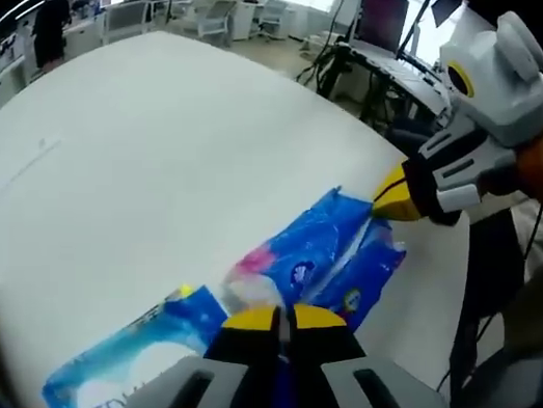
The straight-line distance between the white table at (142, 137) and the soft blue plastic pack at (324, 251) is 0.245m.
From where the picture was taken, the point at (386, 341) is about 0.149m away.
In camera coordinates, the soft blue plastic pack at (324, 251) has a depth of 0.131m.
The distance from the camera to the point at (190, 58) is 0.407m.
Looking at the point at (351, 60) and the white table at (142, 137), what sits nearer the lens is the white table at (142, 137).
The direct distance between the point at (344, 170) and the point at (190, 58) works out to 0.437m.
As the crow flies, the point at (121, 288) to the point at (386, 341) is 0.230m.
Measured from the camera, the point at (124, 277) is 0.139m away.
